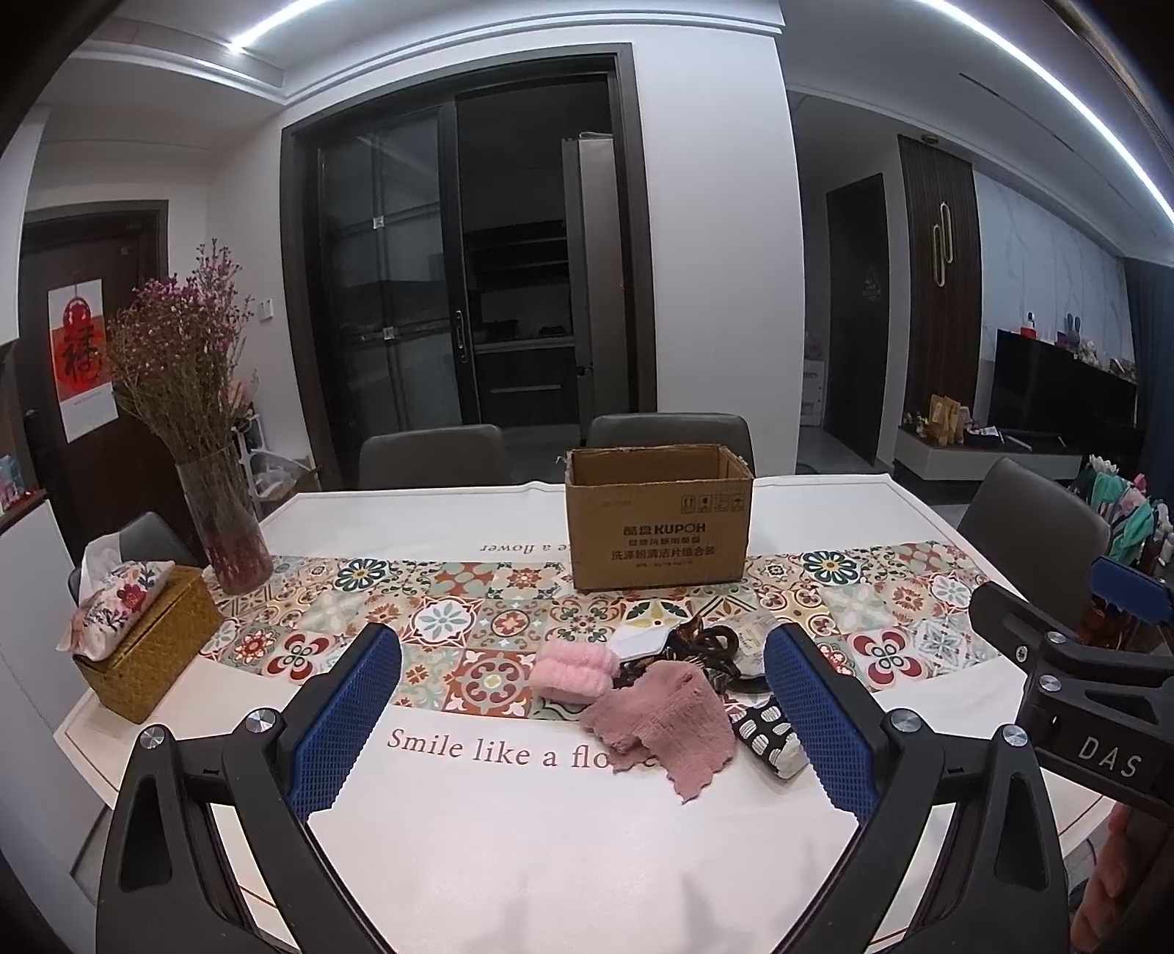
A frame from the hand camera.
If you rescaled a life-size picture of the brown cardboard box near column 650, row 514 to the real size of the pink fuzzy cloth near column 569, row 671, would it get bigger? -> no
If the pink fuzzy cloth near column 569, row 671 and the brown cardboard box near column 650, row 514 were each laid flat in a case, which would need the shorter case, the brown cardboard box near column 650, row 514 or the pink fuzzy cloth near column 569, row 671? -> the pink fuzzy cloth
